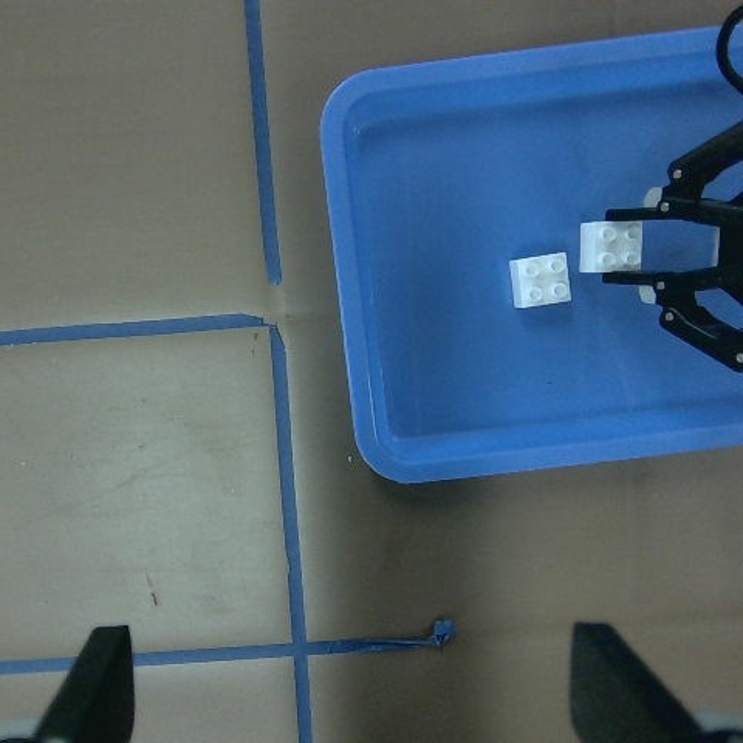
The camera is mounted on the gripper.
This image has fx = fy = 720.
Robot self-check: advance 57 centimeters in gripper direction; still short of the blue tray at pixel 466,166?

No.

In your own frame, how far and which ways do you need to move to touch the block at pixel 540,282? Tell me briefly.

Travel 14.3 centimeters right, 8.2 centimeters up and 32.2 centimeters forward.

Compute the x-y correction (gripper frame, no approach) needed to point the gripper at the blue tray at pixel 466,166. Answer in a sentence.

It's 9.7 centimeters right and 16.0 centimeters up in the gripper's frame.

